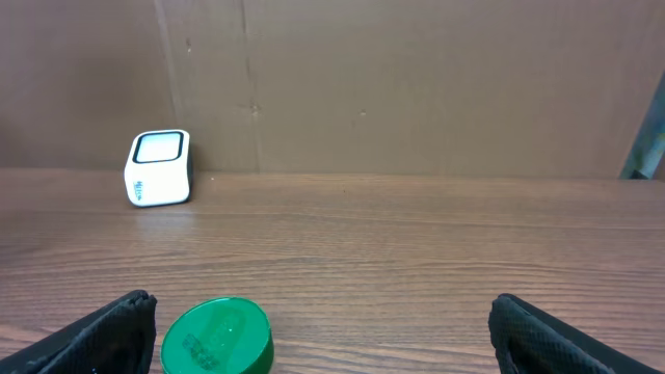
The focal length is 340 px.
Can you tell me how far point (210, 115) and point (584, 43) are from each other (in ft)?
2.023

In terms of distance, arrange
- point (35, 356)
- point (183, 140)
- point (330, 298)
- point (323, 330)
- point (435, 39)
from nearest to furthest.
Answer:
point (35, 356) → point (323, 330) → point (330, 298) → point (435, 39) → point (183, 140)

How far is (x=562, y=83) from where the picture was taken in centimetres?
53.3

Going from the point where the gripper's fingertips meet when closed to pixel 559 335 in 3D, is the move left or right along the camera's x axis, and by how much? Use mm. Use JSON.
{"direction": "right", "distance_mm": 47}

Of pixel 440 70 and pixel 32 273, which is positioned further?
pixel 440 70

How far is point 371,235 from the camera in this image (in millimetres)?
451

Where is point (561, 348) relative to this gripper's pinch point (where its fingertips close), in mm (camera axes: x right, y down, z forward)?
(46, -2, -29)

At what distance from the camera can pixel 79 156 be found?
26.38 inches

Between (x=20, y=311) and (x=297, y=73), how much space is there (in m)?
0.463

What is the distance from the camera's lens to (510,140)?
582mm

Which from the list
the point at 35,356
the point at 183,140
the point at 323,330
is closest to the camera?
the point at 35,356

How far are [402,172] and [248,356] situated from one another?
0.500m

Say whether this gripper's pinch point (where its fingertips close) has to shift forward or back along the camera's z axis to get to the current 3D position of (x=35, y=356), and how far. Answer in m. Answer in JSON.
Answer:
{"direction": "back", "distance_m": 0.037}

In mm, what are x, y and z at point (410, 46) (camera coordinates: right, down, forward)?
(128, -219, 528)

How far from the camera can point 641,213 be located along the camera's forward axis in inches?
19.63

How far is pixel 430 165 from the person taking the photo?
0.614 meters

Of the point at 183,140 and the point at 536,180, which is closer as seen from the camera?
the point at 183,140

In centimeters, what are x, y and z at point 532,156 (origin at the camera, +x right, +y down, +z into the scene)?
(35.8, -5.1, 59.1)

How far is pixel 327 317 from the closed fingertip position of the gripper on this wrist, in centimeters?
25.0

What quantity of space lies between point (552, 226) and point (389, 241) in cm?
23.6

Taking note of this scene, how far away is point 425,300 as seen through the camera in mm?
345

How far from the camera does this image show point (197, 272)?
38.6cm

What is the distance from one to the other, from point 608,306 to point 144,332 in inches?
16.52

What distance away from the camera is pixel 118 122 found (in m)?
0.629

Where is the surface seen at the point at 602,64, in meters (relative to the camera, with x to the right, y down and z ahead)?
(0.422, -0.187, 0.516)

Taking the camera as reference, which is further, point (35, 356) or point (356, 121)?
point (356, 121)

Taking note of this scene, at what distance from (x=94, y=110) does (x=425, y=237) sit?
2.063ft
